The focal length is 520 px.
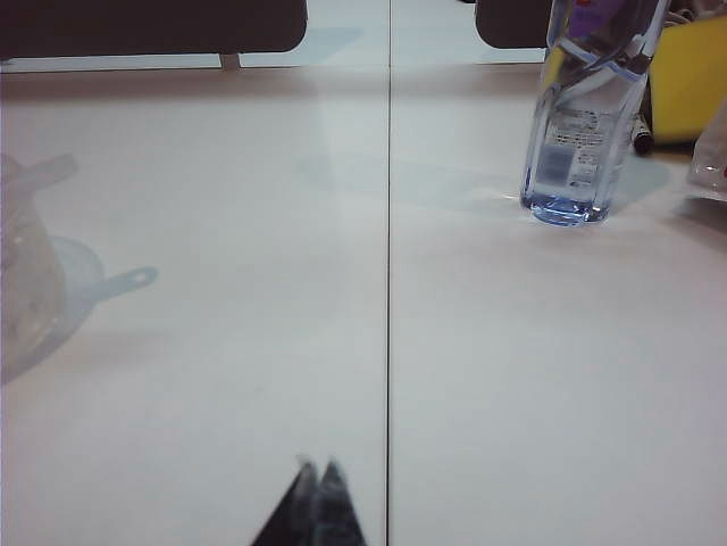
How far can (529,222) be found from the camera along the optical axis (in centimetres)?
36.5

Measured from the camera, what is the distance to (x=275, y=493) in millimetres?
212

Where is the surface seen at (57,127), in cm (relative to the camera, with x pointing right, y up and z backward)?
(-31.4, 14.4, -52.1)

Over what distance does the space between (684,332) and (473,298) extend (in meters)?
0.11

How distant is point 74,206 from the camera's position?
39.7cm

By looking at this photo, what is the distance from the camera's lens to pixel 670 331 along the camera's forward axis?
10.96 inches

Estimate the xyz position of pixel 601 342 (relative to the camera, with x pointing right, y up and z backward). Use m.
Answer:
(0.122, -0.038, -0.273)

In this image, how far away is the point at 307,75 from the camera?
0.63 m

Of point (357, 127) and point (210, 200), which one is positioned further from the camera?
point (357, 127)

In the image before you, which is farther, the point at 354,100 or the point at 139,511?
the point at 354,100

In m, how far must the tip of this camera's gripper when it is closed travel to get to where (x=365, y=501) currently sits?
0.13

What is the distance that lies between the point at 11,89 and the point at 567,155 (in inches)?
25.22

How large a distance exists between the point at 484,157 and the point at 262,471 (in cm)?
32.5

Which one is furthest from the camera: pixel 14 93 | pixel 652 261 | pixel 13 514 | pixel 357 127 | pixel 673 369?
pixel 14 93

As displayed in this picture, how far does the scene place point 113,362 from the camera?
0.27 metres

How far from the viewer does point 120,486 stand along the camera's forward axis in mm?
216

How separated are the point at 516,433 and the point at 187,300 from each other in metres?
0.20

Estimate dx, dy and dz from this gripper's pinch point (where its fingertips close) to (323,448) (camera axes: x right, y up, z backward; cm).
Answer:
(-1.2, -4.1, -13.1)

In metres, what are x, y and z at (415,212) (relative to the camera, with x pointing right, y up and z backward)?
(0.033, 0.044, -0.381)

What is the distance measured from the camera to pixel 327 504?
20.6 cm

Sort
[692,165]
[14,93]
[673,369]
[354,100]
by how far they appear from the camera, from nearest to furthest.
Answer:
[673,369] → [692,165] → [354,100] → [14,93]

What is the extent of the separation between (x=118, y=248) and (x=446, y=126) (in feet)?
1.02

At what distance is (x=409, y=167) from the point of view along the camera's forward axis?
17.12 inches

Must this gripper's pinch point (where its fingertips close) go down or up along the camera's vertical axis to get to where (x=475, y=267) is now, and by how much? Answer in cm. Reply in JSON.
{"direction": "up", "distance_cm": 3.9}

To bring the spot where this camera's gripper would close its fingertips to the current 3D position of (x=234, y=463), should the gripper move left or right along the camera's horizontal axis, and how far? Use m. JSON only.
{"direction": "left", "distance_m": 0.049}

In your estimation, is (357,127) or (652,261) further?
(357,127)

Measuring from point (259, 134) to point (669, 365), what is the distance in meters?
0.39
